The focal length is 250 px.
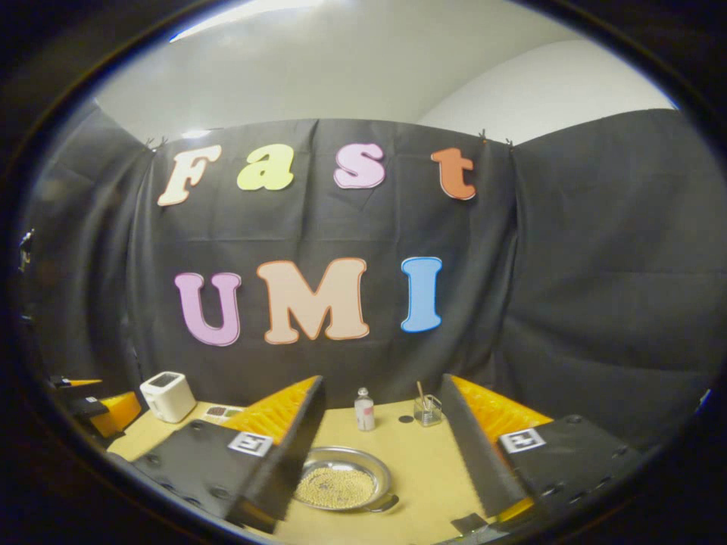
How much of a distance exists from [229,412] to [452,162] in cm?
144.4

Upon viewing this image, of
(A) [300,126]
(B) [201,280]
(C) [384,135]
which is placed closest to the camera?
(B) [201,280]

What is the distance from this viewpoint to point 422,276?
2.758ft

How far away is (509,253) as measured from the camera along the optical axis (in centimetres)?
87.3

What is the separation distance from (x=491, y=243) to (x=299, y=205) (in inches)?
28.83

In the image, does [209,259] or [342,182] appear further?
[342,182]

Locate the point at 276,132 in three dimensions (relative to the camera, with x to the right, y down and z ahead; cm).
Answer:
(-34.7, -60.6, 74.4)

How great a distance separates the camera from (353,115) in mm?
1982

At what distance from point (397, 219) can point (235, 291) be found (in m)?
0.62

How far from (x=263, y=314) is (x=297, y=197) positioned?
18.00 inches

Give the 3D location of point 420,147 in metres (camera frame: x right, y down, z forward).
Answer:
(0.226, -0.591, 0.870)

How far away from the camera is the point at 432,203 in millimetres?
854

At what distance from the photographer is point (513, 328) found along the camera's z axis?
817mm

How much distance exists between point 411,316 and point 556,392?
637mm

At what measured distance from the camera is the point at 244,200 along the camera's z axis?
72.6 cm

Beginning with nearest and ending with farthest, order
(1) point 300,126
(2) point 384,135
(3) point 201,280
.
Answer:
(3) point 201,280
(1) point 300,126
(2) point 384,135

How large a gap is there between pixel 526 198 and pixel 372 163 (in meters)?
0.66

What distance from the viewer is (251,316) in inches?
29.19

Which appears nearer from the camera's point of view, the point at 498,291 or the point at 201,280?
the point at 201,280

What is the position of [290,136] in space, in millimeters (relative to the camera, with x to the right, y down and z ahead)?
(-290, -587, 763)

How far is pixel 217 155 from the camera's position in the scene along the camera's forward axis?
67.1cm

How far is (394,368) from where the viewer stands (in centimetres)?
85.3
